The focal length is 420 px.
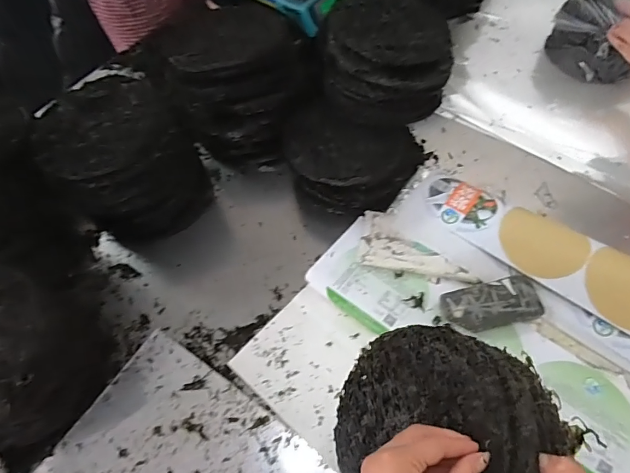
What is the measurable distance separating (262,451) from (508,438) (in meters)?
0.360

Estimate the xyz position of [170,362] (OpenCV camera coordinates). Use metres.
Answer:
(-0.215, 0.188, 0.650)

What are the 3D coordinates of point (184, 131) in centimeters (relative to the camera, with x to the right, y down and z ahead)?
(-24.0, -19.5, 80.2)

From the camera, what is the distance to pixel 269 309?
2.244 feet

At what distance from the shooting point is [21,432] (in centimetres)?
55.1

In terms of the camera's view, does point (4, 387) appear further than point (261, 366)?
No

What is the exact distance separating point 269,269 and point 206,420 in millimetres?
244

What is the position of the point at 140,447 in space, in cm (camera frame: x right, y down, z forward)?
(-23.8, 29.1, 60.0)

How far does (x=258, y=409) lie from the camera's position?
1.996 ft

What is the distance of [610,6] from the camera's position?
796 mm

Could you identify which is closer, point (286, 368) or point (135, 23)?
point (286, 368)

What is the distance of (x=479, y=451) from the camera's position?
1.118ft

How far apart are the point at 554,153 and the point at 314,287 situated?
0.536m

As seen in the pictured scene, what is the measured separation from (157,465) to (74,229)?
41.4cm

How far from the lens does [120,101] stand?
668mm

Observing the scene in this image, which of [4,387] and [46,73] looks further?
[46,73]

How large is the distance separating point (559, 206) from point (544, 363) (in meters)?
0.305

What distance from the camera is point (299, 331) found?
2.159 feet

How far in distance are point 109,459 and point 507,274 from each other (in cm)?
62.8

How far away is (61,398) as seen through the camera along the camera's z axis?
0.577 metres

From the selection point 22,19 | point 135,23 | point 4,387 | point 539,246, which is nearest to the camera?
point 4,387

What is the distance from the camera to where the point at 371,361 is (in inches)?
18.52

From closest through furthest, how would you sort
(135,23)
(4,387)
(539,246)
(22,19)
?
(4,387) → (539,246) → (135,23) → (22,19)
